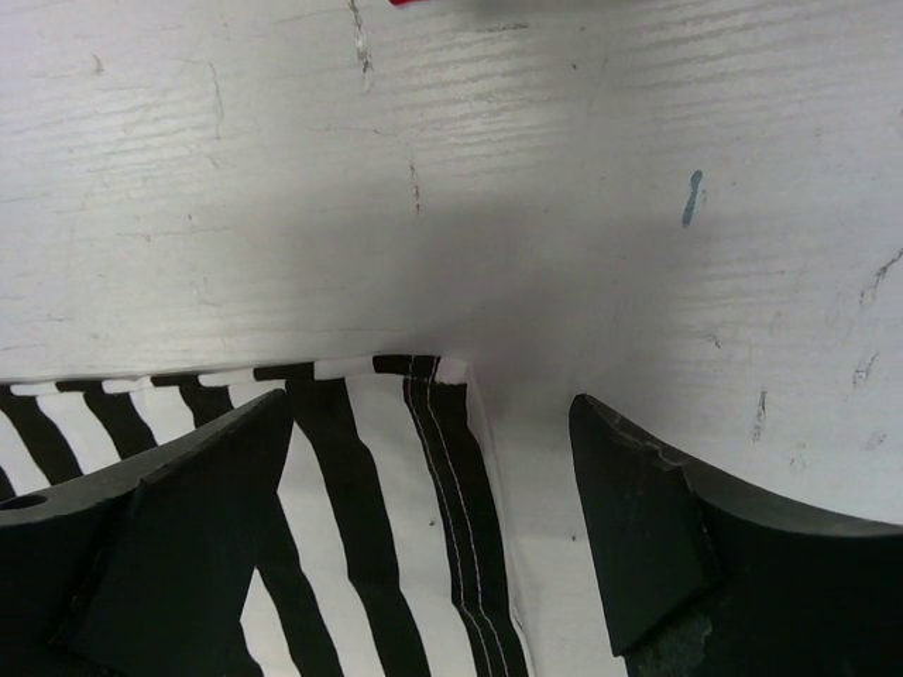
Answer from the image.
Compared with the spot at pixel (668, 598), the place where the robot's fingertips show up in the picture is higher.
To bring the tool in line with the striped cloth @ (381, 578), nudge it left.
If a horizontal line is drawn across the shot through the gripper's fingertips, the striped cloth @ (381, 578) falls below it.
